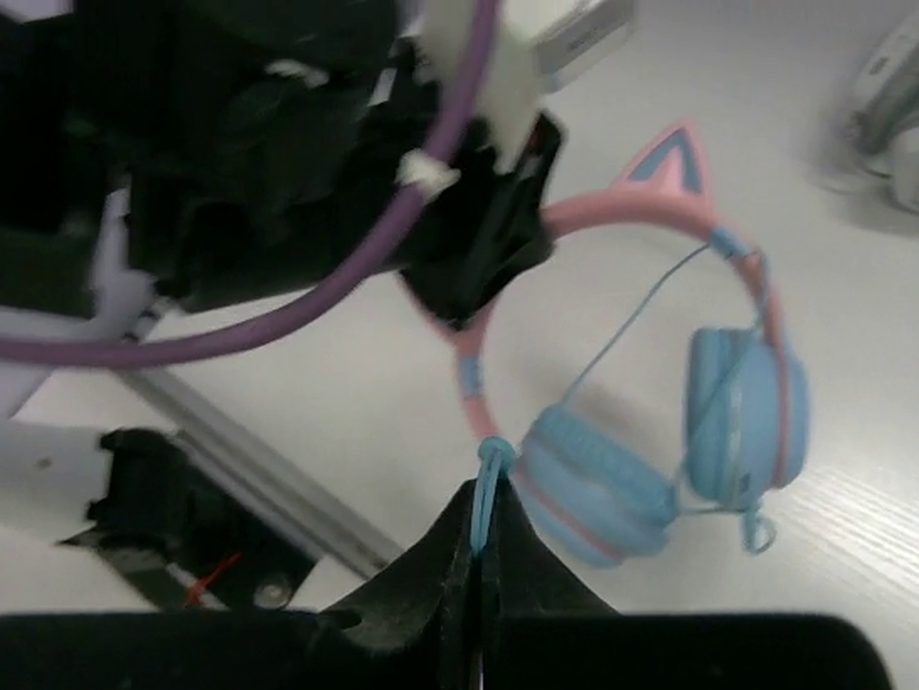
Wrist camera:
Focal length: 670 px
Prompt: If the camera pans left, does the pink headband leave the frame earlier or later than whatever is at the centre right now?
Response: earlier

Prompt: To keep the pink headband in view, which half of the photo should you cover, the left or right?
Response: left

